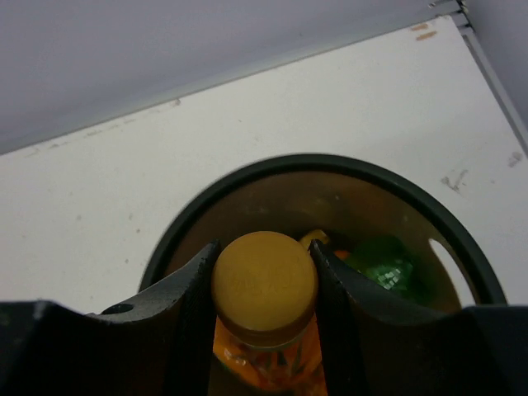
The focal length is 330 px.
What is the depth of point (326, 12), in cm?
48.9
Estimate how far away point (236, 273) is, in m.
0.12
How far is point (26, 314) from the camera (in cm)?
3.5
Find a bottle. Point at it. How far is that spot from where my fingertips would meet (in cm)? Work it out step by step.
Where the fingertips would meet: at (267, 242), depth ~ 14.9 cm
Bottle: at (265, 275), depth ~ 11.8 cm
Ahead = object depth - fingertip depth = 11.8 - 14.9 = -3.1 cm
Right of the fingertips ~ -0.1 cm
Down from the fingertips ~ 0.8 cm
Straight-line distance = sqrt(ahead**2 + right**2 + down**2) = sqrt((-3.1)**2 + (-0.1)**2 + 0.8**2) = 3.2 cm
